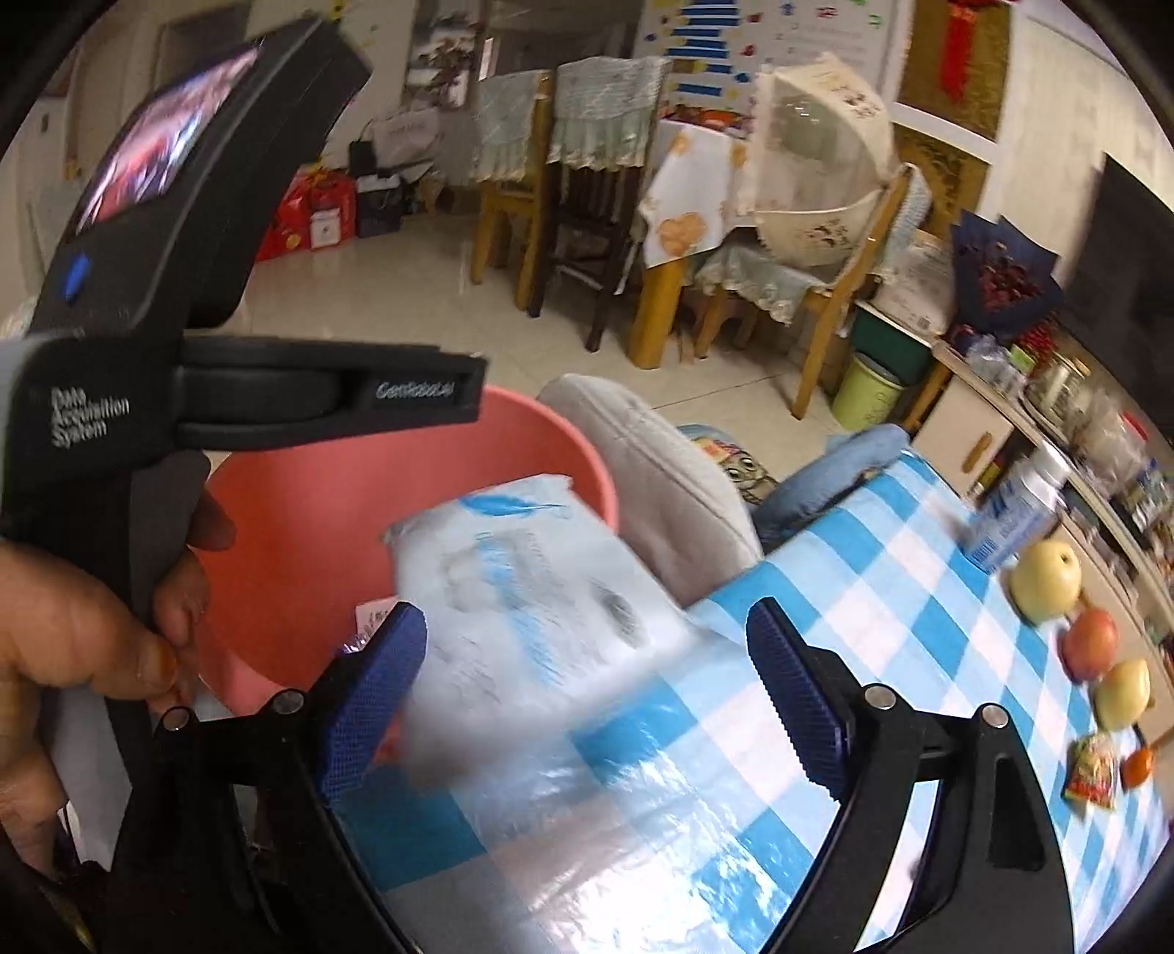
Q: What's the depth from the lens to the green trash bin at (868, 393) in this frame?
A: 1.289 meters
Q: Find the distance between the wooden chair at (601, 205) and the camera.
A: 1.190 meters
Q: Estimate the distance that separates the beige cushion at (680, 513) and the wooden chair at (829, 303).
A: 1.173 meters
